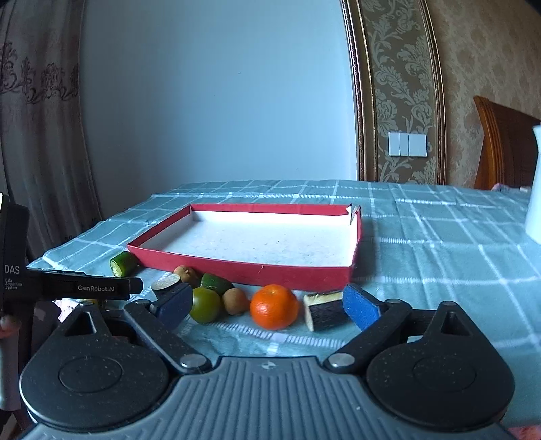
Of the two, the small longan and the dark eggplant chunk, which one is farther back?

The small longan

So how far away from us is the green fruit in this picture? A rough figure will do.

Roughly 0.22 m

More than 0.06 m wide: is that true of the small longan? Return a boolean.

False

